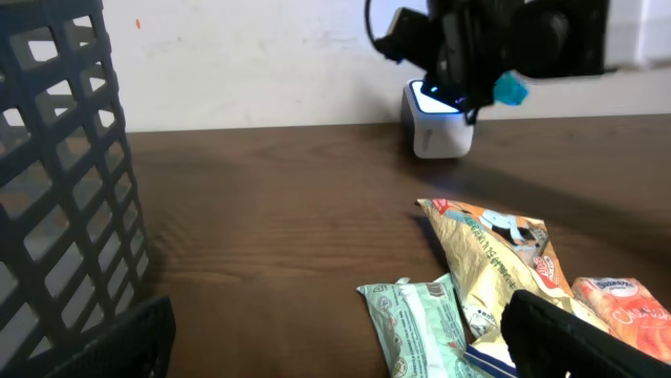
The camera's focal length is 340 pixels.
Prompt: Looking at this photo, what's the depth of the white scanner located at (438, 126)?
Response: About 46.9 cm

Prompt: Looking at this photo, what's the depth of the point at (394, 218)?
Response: About 38.7 cm

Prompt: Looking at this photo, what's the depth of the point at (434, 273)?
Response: About 32.0 cm

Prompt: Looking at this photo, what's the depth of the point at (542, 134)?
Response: About 59.6 cm

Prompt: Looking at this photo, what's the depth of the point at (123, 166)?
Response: About 21.6 cm

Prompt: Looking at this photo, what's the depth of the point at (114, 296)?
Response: About 21.2 cm

